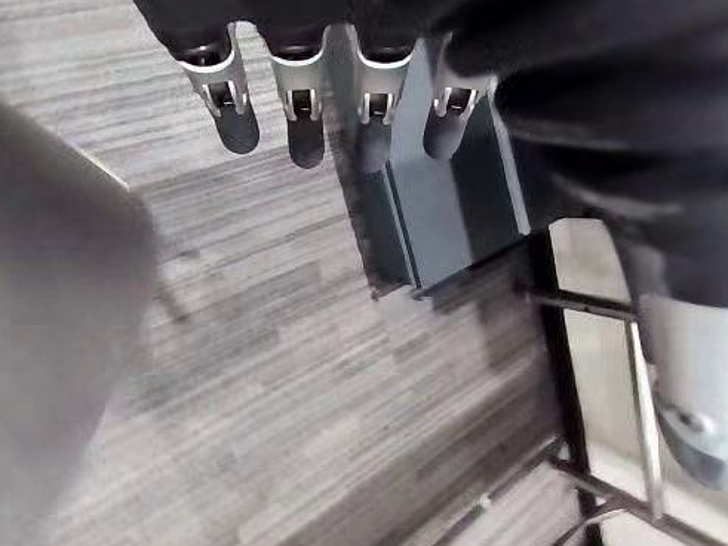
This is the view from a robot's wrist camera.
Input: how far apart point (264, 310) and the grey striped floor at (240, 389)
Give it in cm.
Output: About 11.0 cm
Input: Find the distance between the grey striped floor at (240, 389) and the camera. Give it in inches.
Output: About 24.0 in
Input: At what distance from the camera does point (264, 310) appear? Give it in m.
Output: About 0.623 m
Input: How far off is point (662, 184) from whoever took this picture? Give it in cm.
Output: About 6.7 cm
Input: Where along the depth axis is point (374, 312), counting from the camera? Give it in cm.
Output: About 71.1 cm
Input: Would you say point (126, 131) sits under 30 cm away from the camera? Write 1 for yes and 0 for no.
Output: 0
